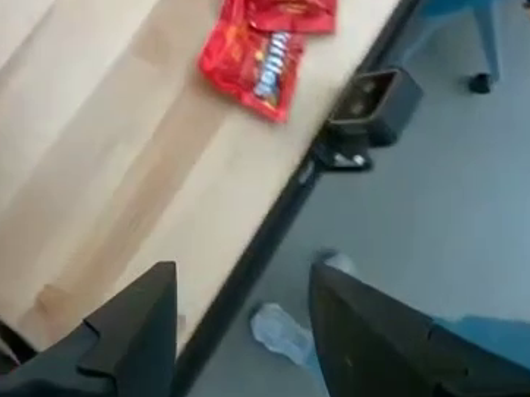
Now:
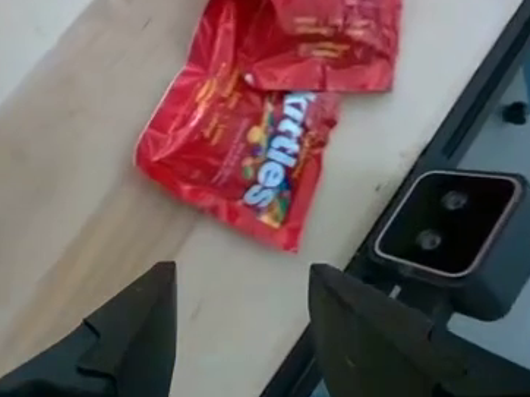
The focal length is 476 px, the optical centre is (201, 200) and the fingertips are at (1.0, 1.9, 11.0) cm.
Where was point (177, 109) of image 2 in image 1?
[216, 43]
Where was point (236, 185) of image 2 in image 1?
[249, 83]
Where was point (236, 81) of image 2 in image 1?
[246, 26]
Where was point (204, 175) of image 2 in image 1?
[233, 77]
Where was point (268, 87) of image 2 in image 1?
[263, 28]
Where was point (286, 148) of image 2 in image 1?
[275, 63]
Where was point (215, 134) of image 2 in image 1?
[237, 55]
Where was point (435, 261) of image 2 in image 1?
[357, 117]
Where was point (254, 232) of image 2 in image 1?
[260, 110]
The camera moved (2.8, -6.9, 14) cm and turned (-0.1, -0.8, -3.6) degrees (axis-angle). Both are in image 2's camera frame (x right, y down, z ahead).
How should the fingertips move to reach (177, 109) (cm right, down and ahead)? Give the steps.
In image 1: (216, 43)
Lens distortion: small
Corrected for the turn = (216, 43) rotated by (0.1, 0.8, 3.6) degrees = (233, 43)
Parallax in y = 43 - 109 = -66 px
Pixels from centre = 43 - 200 = -157 px
Depth = (focal length * move down - pixels from centre * move ahead) / parallax = (476 * (-6.9) - (-157) * 14) / (-66) = (-3284.4 - (-2198)) / (-66) = -1086.4 / (-66) = 16.5 cm
Right of the camera = (x - centre x) * depth / focal length = (177 - 201) * 16.5 / 476 = -0.8 cm
Down from the camera = (y - centre y) * depth / focal length = (109 - 200) * 16.5 / 476 = -3.2 cm
Offset = (right, down, depth) - fingertips = (-0.8, -3.2, 16.5) - (1.0, 1.9, 11.0) = (-1.8, -5.1, 5.5) cm
Would closing now pinch that exact spot? no
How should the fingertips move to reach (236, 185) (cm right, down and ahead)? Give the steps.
In image 1: (249, 83)
Lens distortion: small
Corrected for the turn = (249, 83) rotated by (0.1, 0.8, 3.6) degrees = (263, 85)
Parallax in y = 85 - 185 = -100 px
Pixels from centre = 85 - 200 = -115 px
Depth = (focal length * move down - pixels from centre * move ahead) / parallax = (476 * (-6.9) - (-115) * 14) / (-100) = (-3284.4 - (-1610)) / (-100) = -1674.4 / (-100) = 16.7 cm
Right of the camera = (x - centre x) * depth / focal length = (236 - 201) * 16.7 / 476 = 1.2 cm
Down from the camera = (y - centre y) * depth / focal length = (185 - 200) * 16.7 / 476 = -0.5 cm
Offset = (right, down, depth) - fingertips = (1.2, -0.5, 16.7) - (1.0, 1.9, 11.0) = (0.2, -2.4, 5.7) cm
Would closing now pinch that exact spot? no
